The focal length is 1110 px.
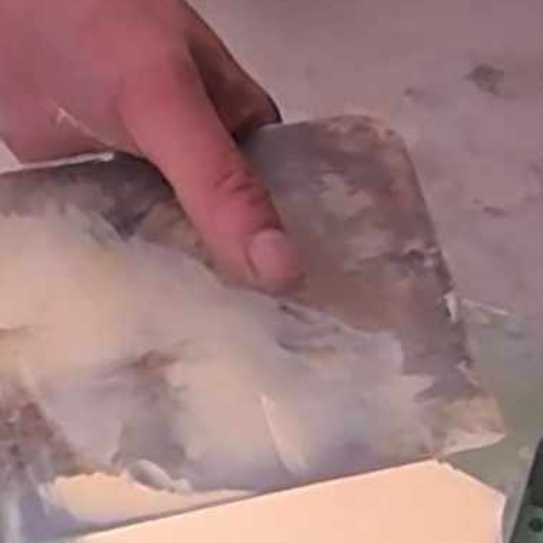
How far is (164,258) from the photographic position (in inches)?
11.69

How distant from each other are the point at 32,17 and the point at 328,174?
0.090 m

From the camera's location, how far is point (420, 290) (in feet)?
0.969

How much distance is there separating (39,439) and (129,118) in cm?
8.5

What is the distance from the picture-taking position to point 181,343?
285 mm

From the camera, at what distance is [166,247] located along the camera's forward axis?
298 millimetres

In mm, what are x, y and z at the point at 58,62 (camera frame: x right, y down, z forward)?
(-56, -55, 298)

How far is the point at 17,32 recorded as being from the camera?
0.310 meters

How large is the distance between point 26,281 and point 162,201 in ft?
0.140

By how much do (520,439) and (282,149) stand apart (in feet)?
1.070

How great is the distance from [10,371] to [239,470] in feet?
0.210

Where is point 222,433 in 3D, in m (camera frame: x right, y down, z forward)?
(-0.012, 0.040, 0.275)

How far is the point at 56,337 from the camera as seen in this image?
28.7 centimetres

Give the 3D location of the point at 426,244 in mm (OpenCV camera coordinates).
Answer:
(42, -7, 300)

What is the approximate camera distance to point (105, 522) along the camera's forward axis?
265mm

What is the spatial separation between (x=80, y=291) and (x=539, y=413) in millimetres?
357

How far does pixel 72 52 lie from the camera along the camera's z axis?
0.294m

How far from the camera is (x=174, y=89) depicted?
28.9 cm
